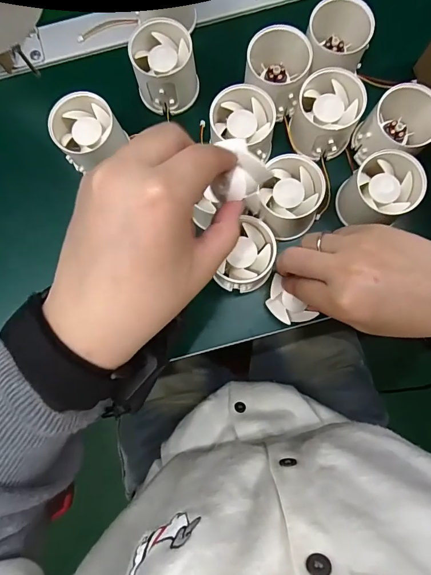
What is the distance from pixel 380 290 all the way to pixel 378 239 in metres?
0.034

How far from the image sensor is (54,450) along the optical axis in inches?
8.70

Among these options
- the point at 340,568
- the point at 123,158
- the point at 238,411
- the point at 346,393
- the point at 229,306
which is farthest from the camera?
the point at 346,393

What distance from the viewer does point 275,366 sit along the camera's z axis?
528 millimetres

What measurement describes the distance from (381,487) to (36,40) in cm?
46.6

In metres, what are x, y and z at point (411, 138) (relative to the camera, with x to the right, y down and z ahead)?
(0.172, -0.130, 0.331)

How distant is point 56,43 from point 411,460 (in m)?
0.467

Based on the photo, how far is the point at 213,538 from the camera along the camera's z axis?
0.691 feet

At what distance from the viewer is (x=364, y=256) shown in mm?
229

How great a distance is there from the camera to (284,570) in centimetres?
19.8

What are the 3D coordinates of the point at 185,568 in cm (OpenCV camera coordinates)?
(-1.5, 14.5, 19.4)

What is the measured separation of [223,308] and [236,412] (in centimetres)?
16.0

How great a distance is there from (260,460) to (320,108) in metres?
0.280

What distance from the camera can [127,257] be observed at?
0.150 meters

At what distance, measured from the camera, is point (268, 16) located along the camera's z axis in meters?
0.357

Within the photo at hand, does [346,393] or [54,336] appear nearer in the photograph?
[54,336]

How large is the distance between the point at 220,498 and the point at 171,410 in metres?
0.258

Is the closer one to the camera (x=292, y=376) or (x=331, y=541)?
(x=331, y=541)

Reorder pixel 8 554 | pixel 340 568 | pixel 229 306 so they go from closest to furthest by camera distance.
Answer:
pixel 340 568, pixel 8 554, pixel 229 306

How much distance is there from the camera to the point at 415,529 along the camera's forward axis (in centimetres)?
19.9

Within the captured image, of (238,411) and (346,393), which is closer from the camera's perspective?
(238,411)

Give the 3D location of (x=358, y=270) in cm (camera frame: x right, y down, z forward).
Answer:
(8.5, -1.0, 22.5)

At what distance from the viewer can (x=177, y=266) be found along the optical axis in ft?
0.532
